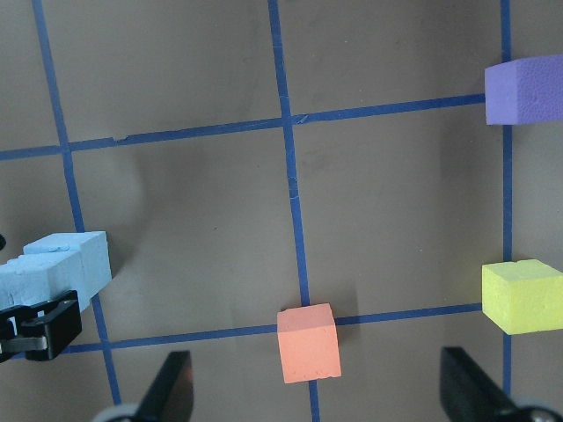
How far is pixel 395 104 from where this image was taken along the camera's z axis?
1.418ft

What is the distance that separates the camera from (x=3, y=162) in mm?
445

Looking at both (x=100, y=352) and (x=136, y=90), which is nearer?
(x=136, y=90)

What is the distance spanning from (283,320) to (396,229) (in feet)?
0.528

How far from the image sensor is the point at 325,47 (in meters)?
0.421

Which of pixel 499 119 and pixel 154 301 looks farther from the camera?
pixel 154 301

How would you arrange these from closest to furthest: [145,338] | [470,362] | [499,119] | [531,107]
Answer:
[470,362] < [531,107] < [499,119] < [145,338]

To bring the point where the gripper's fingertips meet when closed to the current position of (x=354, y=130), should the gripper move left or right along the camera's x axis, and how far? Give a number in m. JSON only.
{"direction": "right", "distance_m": 0.064}

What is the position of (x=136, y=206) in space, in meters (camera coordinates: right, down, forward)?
(-0.162, -0.007, 0.454)

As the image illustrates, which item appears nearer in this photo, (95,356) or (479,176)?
(479,176)

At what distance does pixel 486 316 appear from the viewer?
47.8cm

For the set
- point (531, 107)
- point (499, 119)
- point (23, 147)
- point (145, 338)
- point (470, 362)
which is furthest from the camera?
point (145, 338)

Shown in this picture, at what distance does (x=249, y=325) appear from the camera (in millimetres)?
481

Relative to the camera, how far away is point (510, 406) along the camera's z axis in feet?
0.363

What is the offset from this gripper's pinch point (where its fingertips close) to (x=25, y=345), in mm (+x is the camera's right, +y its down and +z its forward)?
(-201, 40, 138)

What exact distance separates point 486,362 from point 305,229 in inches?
10.84

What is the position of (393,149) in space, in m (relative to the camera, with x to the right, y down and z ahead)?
(0.120, -0.069, 0.441)

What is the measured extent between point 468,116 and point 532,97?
7.1 cm

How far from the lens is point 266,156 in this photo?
0.443 metres

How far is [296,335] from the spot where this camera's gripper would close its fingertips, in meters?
0.267

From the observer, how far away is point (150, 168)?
1.462 feet

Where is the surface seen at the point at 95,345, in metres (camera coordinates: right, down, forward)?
(-0.223, 0.158, 0.486)

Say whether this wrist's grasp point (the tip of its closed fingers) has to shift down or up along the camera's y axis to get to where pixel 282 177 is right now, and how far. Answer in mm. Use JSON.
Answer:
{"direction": "up", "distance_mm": 96}

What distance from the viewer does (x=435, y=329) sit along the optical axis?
0.482 metres

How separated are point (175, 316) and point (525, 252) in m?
0.410

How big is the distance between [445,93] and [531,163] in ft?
0.408

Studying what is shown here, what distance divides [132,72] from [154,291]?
0.796 feet
